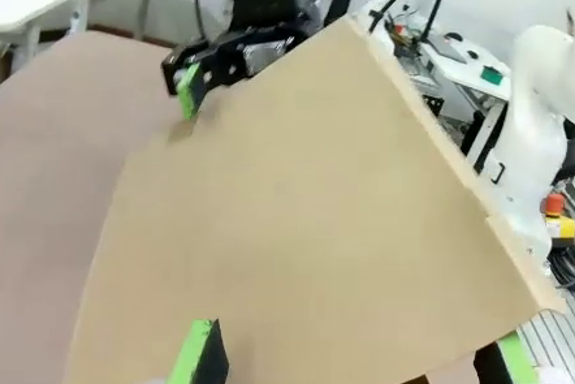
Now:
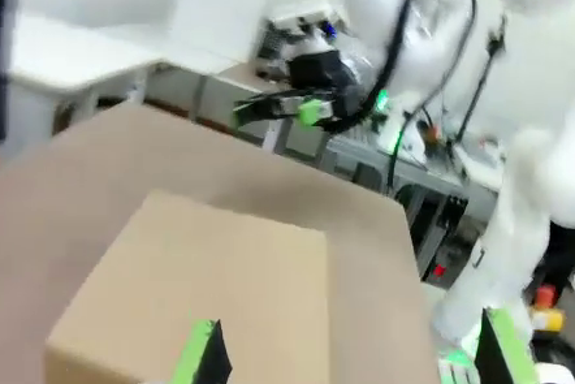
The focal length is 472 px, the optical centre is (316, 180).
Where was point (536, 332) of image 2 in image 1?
[553, 240]
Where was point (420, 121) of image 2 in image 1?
[386, 20]
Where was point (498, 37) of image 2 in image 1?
out of view
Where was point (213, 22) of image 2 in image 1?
out of view
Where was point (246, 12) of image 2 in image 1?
out of view
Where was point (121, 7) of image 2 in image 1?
out of view
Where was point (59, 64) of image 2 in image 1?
out of view
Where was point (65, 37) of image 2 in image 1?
out of view
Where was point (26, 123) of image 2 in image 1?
out of view
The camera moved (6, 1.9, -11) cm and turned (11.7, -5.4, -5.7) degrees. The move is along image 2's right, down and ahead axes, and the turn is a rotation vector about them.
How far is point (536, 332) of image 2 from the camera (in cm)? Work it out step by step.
In image 1: (553, 240)
Lens distortion: too large to triangulate
Estimated depth ≈ 83.0 cm
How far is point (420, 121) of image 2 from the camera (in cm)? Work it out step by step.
In image 1: (386, 20)
Lens distortion: too large to triangulate
Estimated depth ≈ 214.4 cm
